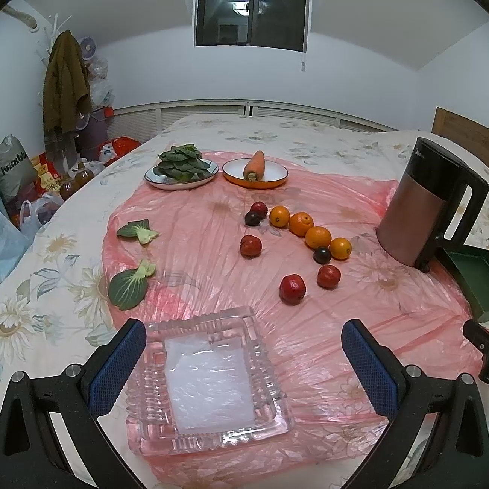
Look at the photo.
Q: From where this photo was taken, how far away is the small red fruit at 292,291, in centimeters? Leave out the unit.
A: 27.9
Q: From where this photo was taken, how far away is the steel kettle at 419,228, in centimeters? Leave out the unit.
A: 33.6
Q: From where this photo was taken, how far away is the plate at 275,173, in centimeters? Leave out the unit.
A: 58.9
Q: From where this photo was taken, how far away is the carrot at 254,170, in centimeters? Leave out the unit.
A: 51.3
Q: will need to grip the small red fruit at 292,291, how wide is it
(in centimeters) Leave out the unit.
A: 3.4
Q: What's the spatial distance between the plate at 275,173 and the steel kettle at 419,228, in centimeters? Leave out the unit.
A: 38.8
